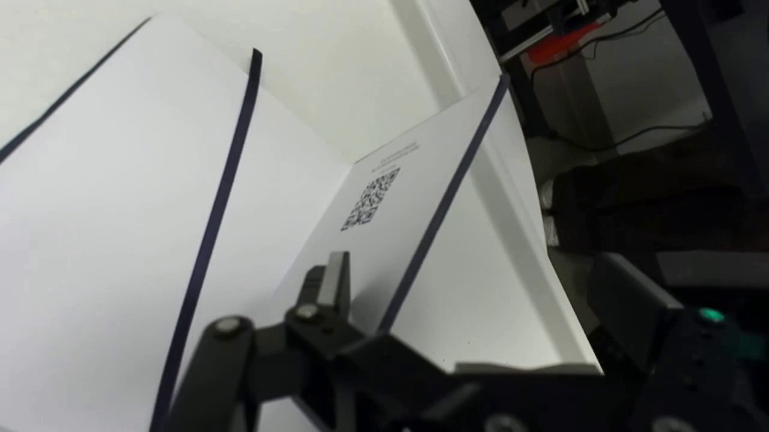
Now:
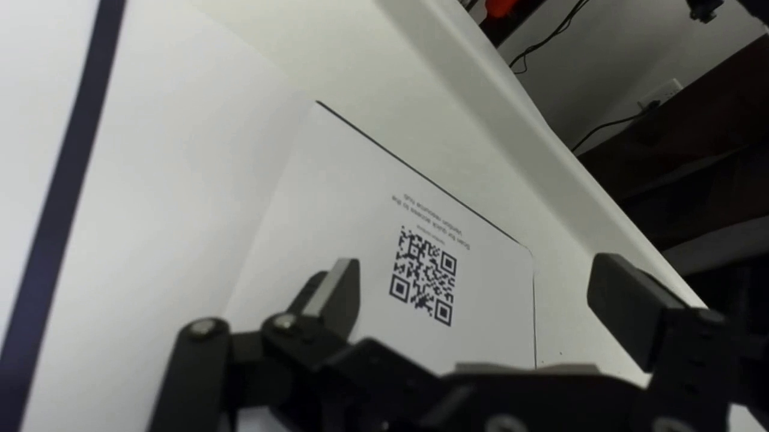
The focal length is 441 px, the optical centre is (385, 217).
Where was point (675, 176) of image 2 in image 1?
[699, 200]
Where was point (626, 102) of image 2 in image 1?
[686, 112]
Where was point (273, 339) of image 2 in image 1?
on the gripper
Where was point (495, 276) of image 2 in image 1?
[441, 291]
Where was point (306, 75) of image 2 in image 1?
[356, 137]
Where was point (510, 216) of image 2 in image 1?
[468, 251]
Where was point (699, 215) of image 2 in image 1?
[705, 242]
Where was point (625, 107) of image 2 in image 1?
[682, 116]
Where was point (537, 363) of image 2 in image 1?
[449, 349]
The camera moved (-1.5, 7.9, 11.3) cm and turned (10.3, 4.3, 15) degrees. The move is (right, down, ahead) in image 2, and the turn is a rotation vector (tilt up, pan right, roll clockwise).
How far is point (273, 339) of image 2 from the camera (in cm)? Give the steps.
In image 1: it moves with the camera, so can't triangulate
Estimated depth ≈ 11.0 cm
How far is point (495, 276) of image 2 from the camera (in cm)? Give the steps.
In image 1: (441, 291)
Lens distortion: small
Without the rotation = (441, 291) rotated by (-10.3, -4.3, -15) degrees = (438, 360)
Parallax in y = 360 − 276 = 84 px
Pixels from centre = 360 − 217 = 143 px
Depth = (focal length × move down − pixels from centre × move ahead) / parallax = (441 × 7.9 − 143 × 11.3) / 84 = (3483.9 − 1615.9) / 84 = 1868 / 84 = 22.2 cm
